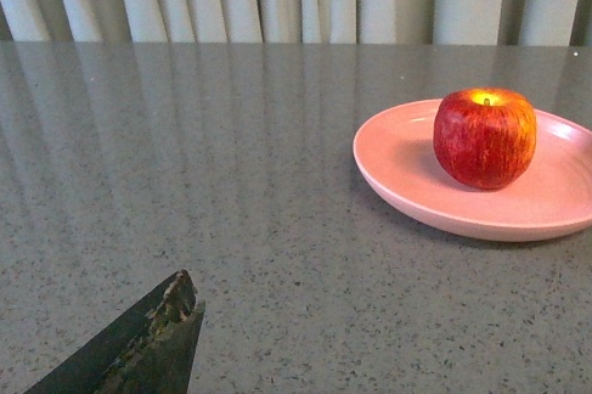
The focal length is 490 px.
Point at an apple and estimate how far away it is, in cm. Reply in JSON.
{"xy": [483, 136], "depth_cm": 31.3}
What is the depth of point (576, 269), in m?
0.28
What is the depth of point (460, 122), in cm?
32.0
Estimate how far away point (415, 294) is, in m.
0.26
